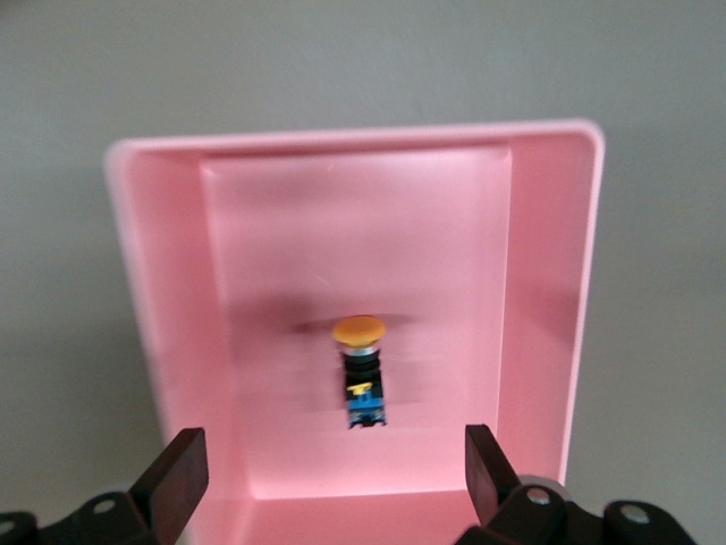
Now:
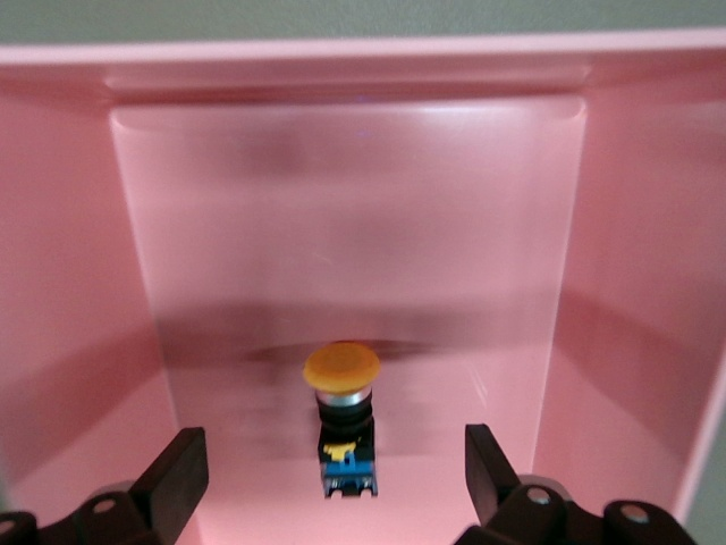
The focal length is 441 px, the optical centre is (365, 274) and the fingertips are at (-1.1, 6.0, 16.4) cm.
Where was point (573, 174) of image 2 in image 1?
[507, 196]
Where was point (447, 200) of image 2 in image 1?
[426, 216]
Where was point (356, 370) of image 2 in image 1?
[369, 329]
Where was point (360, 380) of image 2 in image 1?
[372, 337]
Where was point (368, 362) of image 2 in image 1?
[377, 325]
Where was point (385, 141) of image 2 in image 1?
[383, 179]
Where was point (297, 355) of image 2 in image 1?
[327, 327]
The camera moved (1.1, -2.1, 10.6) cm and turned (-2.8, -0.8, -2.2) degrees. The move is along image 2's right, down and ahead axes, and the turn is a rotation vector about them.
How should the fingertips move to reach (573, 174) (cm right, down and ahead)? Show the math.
Match in image 1: (507, 196)
Lens distortion: small
Without the rotation = (507, 196) rotated by (2.8, 0.8, 2.2) degrees = (519, 179)
Shift in x = 519 - 573 = -54 px
Pixels from centre = 519 - 365 = 154 px
Depth = (focal length * move right - pixels from centre * move ahead) / shift = (441 * 1.1 - 154 * 10.6) / (-54) = (485.1 - 1632.4) / (-54) = -1147.3 / (-54) = 21.2 cm
Right of the camera = (x - centre x) * depth / focal length = (573 - 365) * 21.2 / 441 = 10.0 cm
Down from the camera = (y - centre y) * depth / focal length = (174 - 274) * 21.2 / 441 = -4.8 cm
Offset = (right, down, depth) - fingertips = (10.0, -4.8, 21.2) - (-1.1, 6.0, 16.4) = (11.1, -10.8, 4.8) cm
Between the fingers? no
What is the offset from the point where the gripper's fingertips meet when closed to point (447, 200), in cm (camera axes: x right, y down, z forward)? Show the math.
Match in image 1: (426, 216)
Lens distortion: small
Without the rotation = (426, 216) rotated by (2.8, 0.8, 2.2) degrees = (435, 196)
Shift in x = 435 - 447 = -12 px
Pixels from centre = 435 - 365 = 70 px
Depth = (focal length * move right - pixels from centre * move ahead) / shift = (441 * 1.1 - 70 * 10.6) / (-12) = (485.1 - 742) / (-12) = -256.9 / (-12) = 21.4 cm
Right of the camera = (x - centre x) * depth / focal length = (447 - 365) * 21.4 / 441 = 4.0 cm
Down from the camera = (y - centre y) * depth / focal length = (200 - 274) * 21.4 / 441 = -3.6 cm
Offset = (right, down, depth) - fingertips = (4.0, -3.6, 21.4) - (-1.1, 6.0, 16.4) = (5.1, -9.6, 5.0) cm
Between the fingers? no
